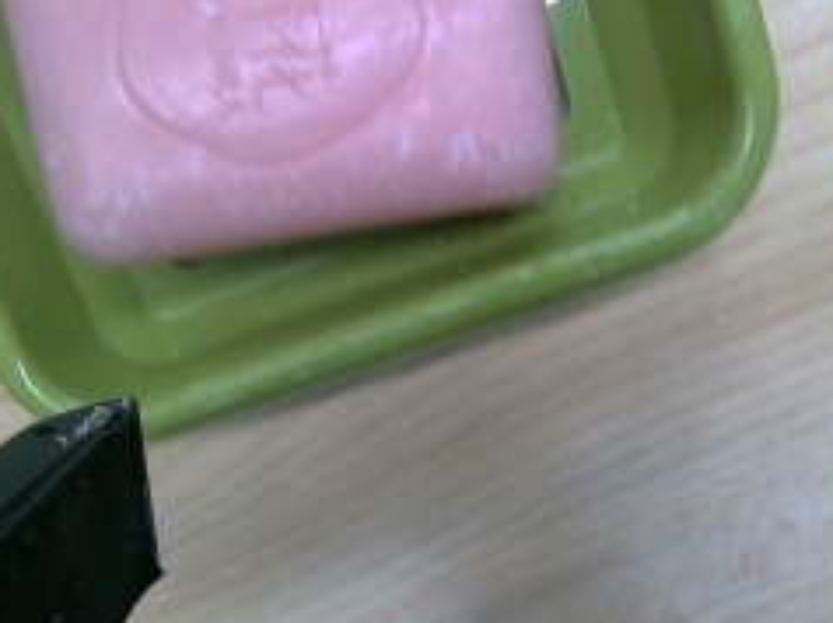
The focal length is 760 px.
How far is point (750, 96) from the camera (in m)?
0.105
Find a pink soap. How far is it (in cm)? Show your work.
Location: (257, 117)
Opposite edges: (33, 129), (558, 129)
Apparent size = 558 - 33 = 525 px
True size: about 7.5 cm
Distance from the camera = focal length * true size / apparent size = 760 * 7.5 / 525 = 10.9 cm
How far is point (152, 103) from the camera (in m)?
0.103
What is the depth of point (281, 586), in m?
0.169
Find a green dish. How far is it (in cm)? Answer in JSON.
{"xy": [225, 351], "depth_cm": 12.7}
